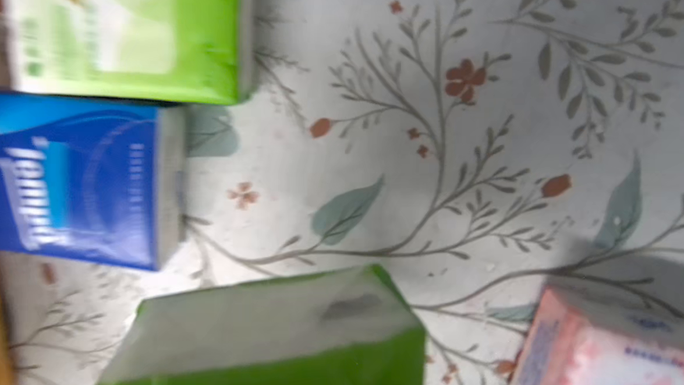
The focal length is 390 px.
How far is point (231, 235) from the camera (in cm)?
15.7
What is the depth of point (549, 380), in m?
0.133
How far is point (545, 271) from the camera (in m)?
0.149
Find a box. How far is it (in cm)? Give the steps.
Position in the image: (68, 170)
Edges: (58, 256), (70, 97)
Span in pixels = √((70 - 58)² + (256 - 97)²) = 159 px
Actual span ≈ 5.0 cm
Depth = focal length × actual span / span in pixels = 390 × 5.0 / 159 = 12.3 cm
